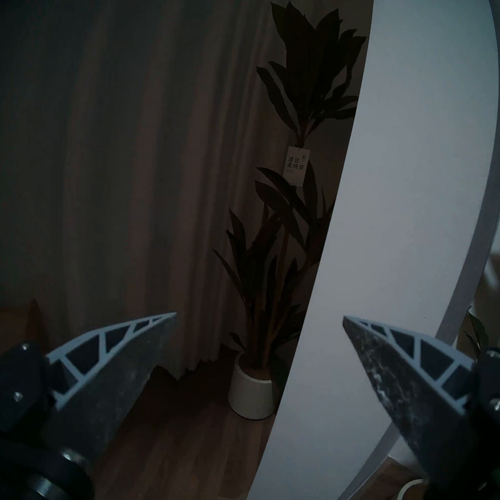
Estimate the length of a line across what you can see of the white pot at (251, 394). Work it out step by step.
Real span: about 17.6 cm
Opposite edges: (230, 382), (272, 391)
Apparent span = sqrt((272 - 230)^2 + (391 - 382)^2) = 43 px
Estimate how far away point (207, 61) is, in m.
0.80
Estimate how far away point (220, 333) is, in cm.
124.1
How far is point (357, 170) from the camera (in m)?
0.38
